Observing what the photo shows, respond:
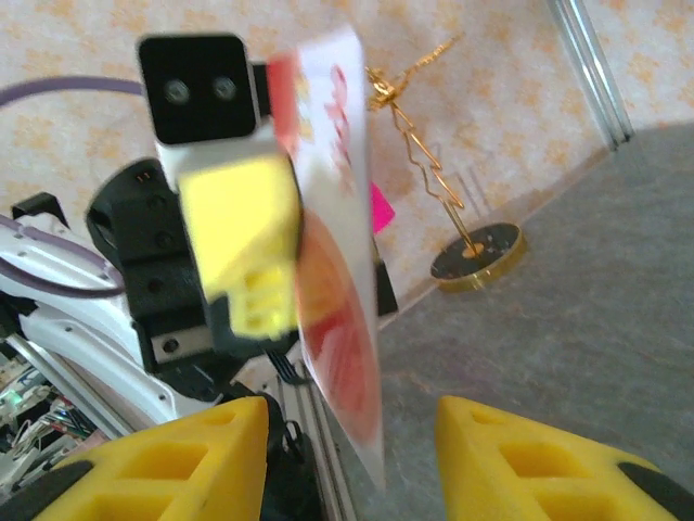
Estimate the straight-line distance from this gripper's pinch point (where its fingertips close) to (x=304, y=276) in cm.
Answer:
3.5

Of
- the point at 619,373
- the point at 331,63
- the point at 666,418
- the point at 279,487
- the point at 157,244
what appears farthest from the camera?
the point at 279,487

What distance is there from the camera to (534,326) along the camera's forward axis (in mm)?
475

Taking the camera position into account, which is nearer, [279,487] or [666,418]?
[666,418]

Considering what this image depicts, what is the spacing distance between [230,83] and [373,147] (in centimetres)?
56.3

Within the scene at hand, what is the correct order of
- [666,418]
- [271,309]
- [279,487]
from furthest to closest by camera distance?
[279,487] > [666,418] > [271,309]

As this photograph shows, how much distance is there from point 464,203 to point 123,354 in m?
0.598

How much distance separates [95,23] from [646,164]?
32.64 inches

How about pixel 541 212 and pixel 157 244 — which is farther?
pixel 541 212

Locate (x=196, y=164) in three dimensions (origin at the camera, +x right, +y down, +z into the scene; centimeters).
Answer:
(-6.3, -3.8, 17.2)

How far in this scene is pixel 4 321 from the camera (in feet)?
1.247

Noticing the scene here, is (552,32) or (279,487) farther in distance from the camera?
(552,32)

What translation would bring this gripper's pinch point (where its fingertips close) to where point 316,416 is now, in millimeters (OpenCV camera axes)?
(-48, 180, 478)

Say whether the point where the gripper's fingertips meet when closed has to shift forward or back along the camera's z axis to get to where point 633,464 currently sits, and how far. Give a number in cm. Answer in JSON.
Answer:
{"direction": "back", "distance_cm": 3.0}

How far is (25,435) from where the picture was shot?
111.9 cm

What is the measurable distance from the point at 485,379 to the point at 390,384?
132 millimetres

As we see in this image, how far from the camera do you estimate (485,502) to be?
6.2 centimetres

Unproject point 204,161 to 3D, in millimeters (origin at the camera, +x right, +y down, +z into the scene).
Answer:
(-60, -39, 173)

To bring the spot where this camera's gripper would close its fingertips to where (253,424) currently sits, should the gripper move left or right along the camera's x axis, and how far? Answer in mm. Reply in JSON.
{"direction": "left", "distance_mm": 19}

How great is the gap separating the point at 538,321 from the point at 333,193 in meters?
0.461

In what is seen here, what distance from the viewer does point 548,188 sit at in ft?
2.635

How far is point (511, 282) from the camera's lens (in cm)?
57.2

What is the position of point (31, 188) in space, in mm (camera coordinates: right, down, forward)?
(-471, -101, 619)

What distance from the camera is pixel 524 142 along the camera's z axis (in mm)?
775

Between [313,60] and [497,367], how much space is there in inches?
17.47

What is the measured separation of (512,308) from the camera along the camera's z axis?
522 mm

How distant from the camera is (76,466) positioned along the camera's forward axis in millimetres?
63
